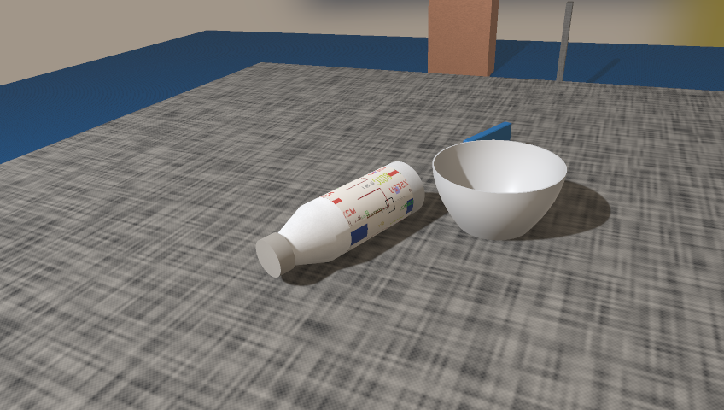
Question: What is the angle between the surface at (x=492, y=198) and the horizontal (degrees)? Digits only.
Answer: 84

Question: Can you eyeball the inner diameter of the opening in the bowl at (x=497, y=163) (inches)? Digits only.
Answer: 4.1

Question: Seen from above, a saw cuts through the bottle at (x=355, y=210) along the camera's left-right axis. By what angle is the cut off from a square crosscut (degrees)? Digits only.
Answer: 47

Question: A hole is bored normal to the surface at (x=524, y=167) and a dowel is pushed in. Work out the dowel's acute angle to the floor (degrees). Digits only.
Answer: 19

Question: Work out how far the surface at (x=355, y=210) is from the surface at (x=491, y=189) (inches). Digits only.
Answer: 5.9

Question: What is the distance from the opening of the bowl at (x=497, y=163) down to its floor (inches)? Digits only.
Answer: 1.9

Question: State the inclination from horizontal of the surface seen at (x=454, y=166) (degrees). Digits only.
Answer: 73

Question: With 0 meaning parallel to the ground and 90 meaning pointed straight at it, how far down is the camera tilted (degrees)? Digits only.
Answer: 29

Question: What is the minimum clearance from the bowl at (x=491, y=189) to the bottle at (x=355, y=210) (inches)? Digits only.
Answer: 0.4

